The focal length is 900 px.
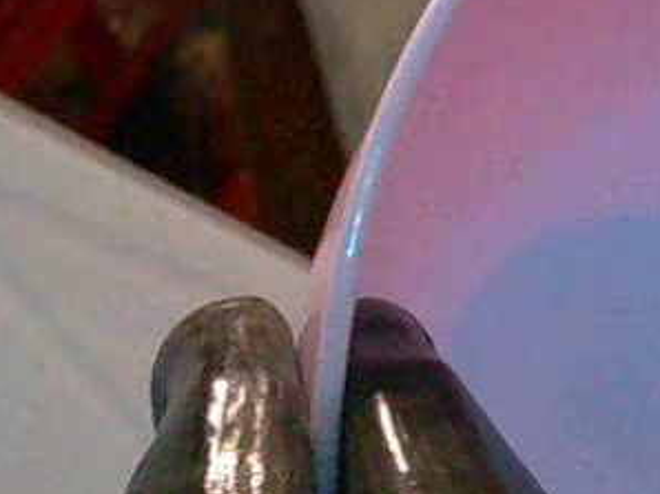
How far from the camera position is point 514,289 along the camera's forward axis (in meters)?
0.13

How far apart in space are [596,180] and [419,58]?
6.2 centimetres

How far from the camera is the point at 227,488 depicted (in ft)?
0.21

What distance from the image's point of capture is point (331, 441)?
7.2 cm

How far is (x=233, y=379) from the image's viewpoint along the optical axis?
0.07 m

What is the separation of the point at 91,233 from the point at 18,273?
0.03 metres

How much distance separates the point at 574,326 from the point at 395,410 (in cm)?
7.1

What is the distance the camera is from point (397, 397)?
71 millimetres

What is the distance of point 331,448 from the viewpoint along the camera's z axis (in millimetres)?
72

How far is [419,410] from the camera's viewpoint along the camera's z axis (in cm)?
7.0

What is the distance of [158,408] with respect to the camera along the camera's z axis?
81mm

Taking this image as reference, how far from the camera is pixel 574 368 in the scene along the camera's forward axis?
13.4cm

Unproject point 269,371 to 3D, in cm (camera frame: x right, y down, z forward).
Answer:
(-0.5, 1.0, 7.4)

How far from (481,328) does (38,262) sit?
8.5 centimetres

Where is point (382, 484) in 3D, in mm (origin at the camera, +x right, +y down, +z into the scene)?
(4, 17, 66)

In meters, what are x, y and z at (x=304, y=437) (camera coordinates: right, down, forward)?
(-0.002, 0.015, 0.070)
